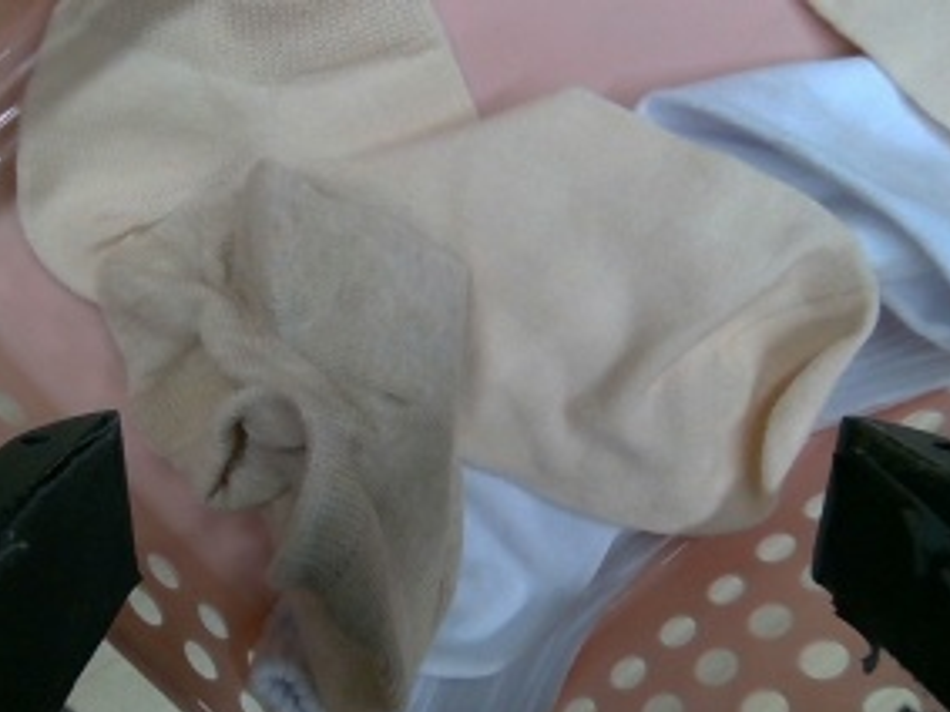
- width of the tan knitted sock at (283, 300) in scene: 6.1 cm
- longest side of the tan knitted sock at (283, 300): 9.3 cm
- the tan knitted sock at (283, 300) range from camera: 13.1 cm
